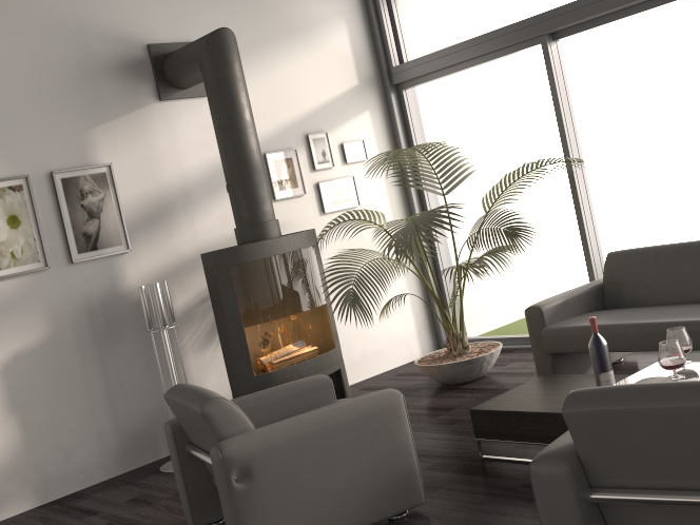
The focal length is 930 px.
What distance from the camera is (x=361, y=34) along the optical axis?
7.52 metres

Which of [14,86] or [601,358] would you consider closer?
[601,358]

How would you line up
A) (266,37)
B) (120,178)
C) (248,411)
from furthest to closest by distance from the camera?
(266,37)
(120,178)
(248,411)

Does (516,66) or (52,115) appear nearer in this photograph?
(52,115)

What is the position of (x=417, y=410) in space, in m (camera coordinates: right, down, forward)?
(0.43, 0.92, 5.85)

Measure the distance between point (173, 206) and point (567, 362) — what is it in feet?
9.16

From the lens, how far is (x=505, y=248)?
6.18 meters

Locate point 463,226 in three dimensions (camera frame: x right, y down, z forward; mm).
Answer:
(985, -316, 8067)

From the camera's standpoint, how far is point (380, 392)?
13.1 ft

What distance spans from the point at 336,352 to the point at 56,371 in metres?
1.75

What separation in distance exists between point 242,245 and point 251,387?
89 centimetres

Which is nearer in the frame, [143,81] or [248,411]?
[248,411]

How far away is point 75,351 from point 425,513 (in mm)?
2785

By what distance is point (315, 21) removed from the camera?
7.24m

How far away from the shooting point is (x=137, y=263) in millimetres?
6158

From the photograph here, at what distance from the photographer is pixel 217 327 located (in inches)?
234

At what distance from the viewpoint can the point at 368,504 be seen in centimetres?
389

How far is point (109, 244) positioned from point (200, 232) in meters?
0.67

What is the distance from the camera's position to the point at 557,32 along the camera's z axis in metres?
6.37

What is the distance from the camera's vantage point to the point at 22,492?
560 cm

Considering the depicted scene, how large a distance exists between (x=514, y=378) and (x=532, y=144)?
10.9ft

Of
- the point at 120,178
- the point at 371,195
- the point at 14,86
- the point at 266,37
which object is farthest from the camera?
the point at 371,195

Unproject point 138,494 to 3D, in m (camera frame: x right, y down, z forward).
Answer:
(-1.18, 1.30, 5.38)
